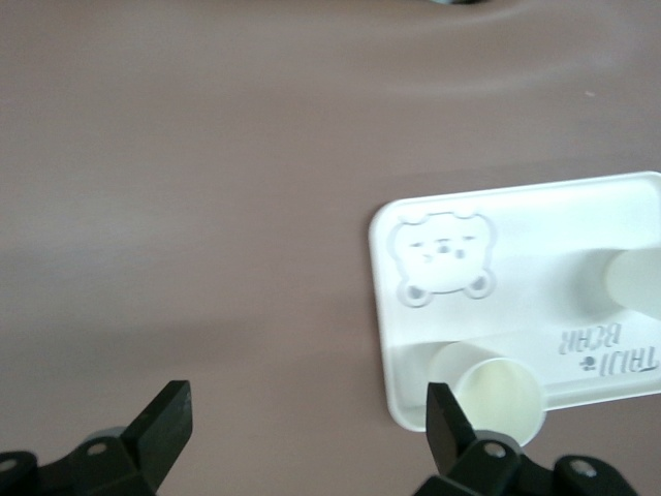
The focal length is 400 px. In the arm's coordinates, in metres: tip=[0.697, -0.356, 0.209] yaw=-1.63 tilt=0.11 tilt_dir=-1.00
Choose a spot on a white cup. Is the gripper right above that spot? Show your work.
White cup: at (497, 390)
Where the gripper would land: (304, 313)
Error right in the image: about 0.177 m
Error up in the image: about -0.074 m
Image right, in the arm's axes = (cos(yaw), sin(yaw)) = (cos(-1.63), sin(-1.63)) = (-0.059, -0.998)
Image up, in the arm's axes = (-sin(yaw), cos(yaw)) = (0.998, -0.059)
Move = error right * image right + error up * image up = 0.177 * (-0.059, -0.998) + (-0.074) * (0.998, -0.059) = (-0.084, -0.172) m
New position = tip + move = (0.697, -0.356) + (-0.084, -0.172) = (0.613, -0.528) m
Length of the move = sqrt((-0.084)^2 + (-0.172)^2) = 0.191 m
Lined up (within 0.02 m)? 0.191 >= 0.02, so no
